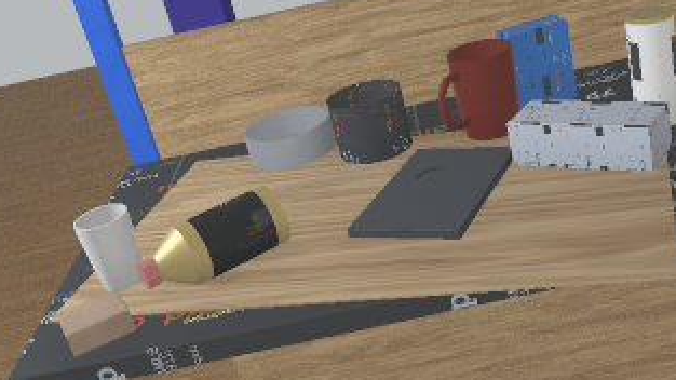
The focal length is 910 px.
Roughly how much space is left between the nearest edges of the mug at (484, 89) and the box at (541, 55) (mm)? 8 mm
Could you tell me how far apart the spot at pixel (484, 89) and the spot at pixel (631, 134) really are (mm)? 213 mm
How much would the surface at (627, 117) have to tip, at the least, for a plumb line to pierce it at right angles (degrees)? 2 deg
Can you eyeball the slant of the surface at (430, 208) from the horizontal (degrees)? 0 deg
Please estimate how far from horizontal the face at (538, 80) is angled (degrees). 90 deg
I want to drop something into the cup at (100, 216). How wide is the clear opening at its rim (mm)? 52 mm
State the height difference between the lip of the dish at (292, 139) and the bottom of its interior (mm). 39 mm
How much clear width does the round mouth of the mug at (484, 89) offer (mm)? 76 mm
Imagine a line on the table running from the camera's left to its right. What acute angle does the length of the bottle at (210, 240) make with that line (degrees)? 31 deg
